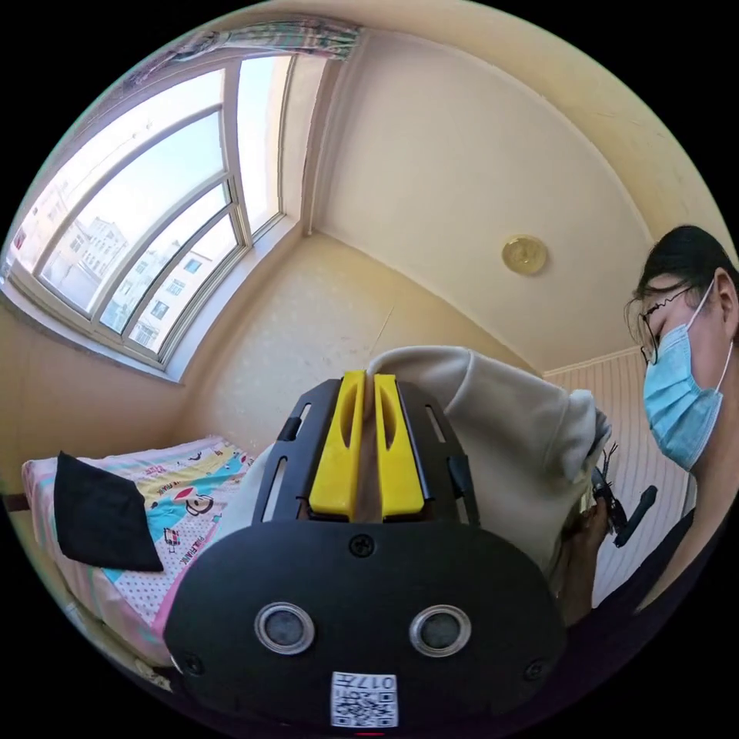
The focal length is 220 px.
How far away from the viewer does the spot at pixel (362, 365) sit in meters?
Answer:
1.8
Between the spot at pixel (346, 332) and the spot at pixel (352, 302), how far is it in meters?
Answer:
0.3
Can you tell if the spot at pixel (346, 332) is closer to the camera than the spot at pixel (497, 346)? Reply YES or NO.
Answer:
YES
How far does the spot at pixel (245, 347) sit from the spot at pixel (337, 355) in meters?
Answer:
0.8
What's the camera's distance to the spot at pixel (352, 302) in meters?
Answer:
2.0
Measure the straight-line distance from the spot at pixel (400, 314) to the spot at pixel (362, 365). Report lengths in meters.
Answer:
0.7
